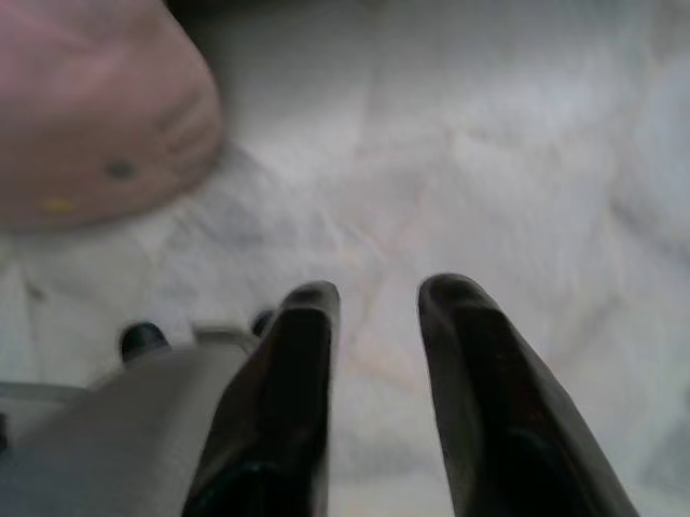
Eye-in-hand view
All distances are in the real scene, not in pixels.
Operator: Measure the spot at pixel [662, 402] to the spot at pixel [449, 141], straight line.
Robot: ~19.4 inches
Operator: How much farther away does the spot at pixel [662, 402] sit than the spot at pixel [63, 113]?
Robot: ~7.3 inches
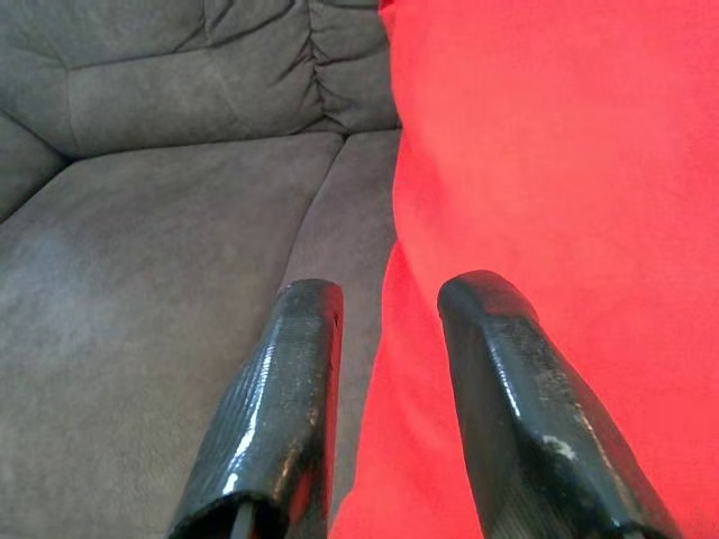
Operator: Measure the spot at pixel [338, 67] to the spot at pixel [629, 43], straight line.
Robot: ~13.9 inches
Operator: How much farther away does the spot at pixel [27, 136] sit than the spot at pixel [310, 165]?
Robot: ~5.9 inches
